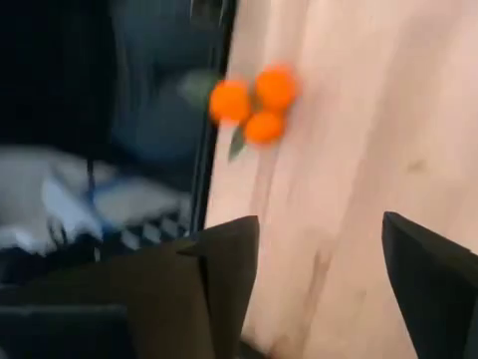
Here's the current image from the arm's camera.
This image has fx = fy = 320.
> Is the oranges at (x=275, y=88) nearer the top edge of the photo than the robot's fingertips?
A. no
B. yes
B.
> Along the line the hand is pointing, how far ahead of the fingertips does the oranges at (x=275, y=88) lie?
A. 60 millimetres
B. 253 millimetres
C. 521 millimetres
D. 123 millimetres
B.
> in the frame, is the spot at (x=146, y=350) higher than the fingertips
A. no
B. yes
A.
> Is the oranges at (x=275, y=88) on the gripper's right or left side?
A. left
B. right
A.
